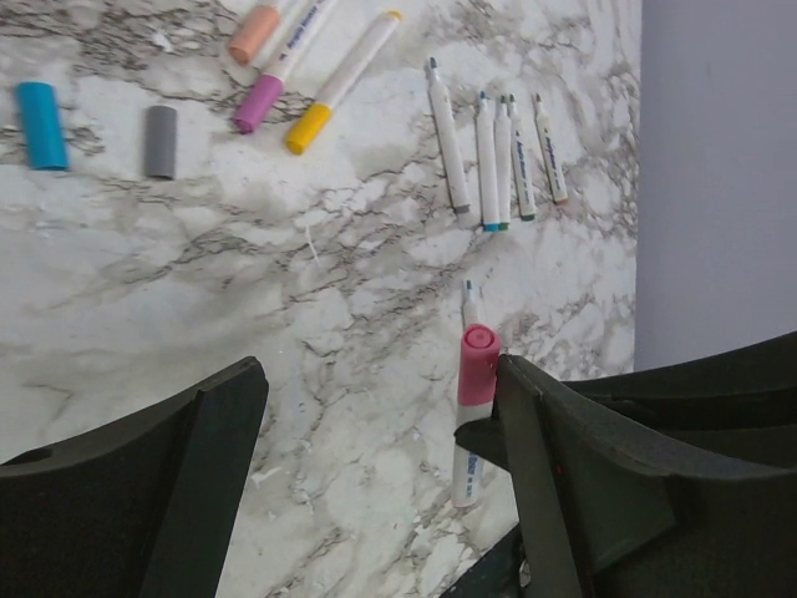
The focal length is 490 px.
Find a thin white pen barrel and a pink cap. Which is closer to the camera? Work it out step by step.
Thin white pen barrel: at (486, 125), depth ≈ 39.2 cm
Pink cap: at (480, 349), depth ≈ 14.8 cm
Compare the depths: 14.8 < 39.2
Closer: pink cap
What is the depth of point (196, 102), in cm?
23.0
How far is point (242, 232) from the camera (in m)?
0.253
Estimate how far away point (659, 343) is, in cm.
73.1
